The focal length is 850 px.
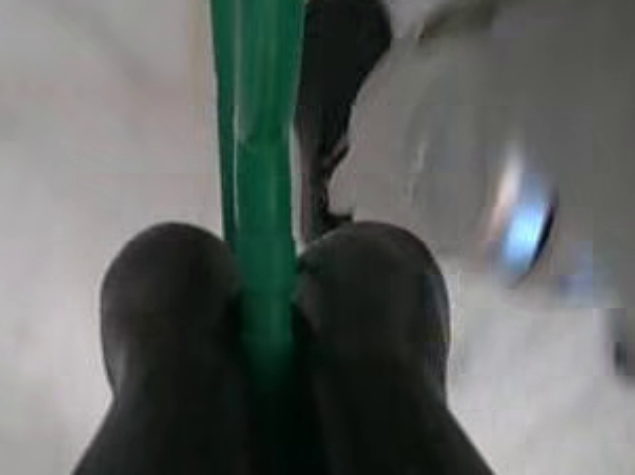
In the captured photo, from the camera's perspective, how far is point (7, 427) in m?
0.612

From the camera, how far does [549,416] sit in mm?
661

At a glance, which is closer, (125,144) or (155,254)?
(155,254)

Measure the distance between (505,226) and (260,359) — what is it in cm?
18.1

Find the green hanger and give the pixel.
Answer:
[239,24]

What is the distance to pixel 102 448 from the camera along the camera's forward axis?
6.7cm

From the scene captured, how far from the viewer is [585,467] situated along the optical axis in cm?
67.5

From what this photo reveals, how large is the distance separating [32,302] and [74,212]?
76 mm

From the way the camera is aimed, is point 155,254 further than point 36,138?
No

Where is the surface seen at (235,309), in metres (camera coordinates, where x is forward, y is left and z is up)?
(0.083, 0.008, -0.007)

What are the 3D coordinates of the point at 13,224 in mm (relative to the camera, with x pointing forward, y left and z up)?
(586, 218, 9)

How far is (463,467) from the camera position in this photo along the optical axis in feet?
0.223

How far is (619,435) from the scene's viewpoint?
2.199 ft

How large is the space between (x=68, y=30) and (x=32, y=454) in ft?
1.037

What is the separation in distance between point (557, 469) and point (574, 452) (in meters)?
0.018

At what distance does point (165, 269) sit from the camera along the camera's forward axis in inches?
3.35

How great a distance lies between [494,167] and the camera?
252mm
